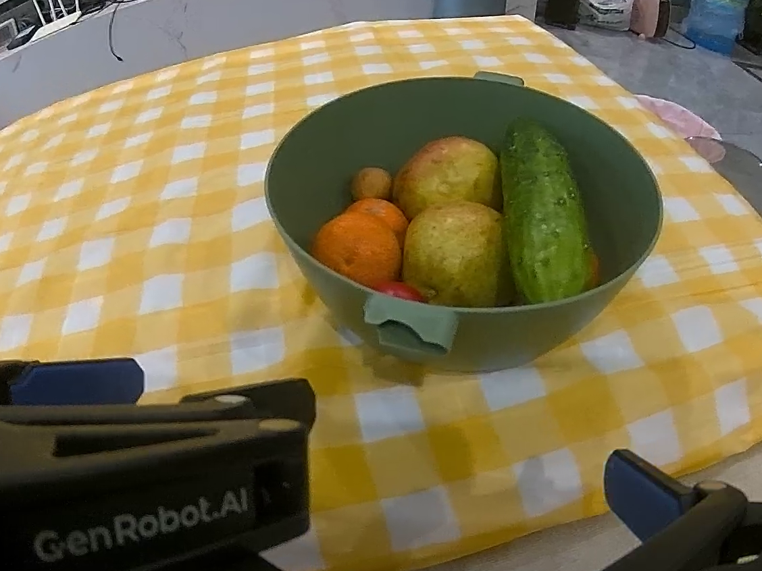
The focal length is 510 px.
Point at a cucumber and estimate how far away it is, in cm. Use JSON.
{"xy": [543, 212], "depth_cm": 21.1}
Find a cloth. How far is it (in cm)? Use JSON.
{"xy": [114, 229], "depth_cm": 31.7}
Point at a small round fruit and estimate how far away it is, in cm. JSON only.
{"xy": [372, 182], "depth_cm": 29.1}
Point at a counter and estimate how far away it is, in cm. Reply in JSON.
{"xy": [215, 7], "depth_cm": 129.6}
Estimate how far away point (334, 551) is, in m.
0.203
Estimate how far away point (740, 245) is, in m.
0.333
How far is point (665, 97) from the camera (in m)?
1.422
